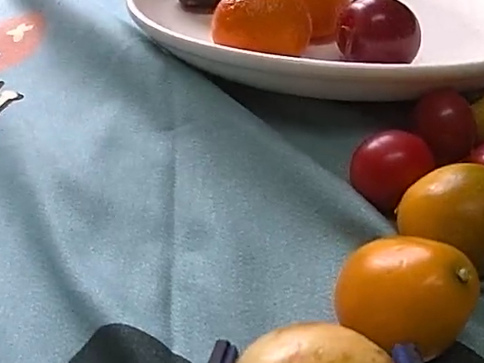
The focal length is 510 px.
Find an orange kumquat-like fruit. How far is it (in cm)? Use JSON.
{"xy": [406, 293], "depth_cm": 12.9}
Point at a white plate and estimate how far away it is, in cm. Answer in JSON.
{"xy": [478, 29], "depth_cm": 28.8}
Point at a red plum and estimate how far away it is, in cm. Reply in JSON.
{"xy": [380, 29], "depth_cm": 21.9}
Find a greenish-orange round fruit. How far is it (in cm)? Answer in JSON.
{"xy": [462, 215], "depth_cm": 15.2}
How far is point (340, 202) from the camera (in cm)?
18.3
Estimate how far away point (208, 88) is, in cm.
21.6
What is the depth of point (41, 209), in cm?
18.0
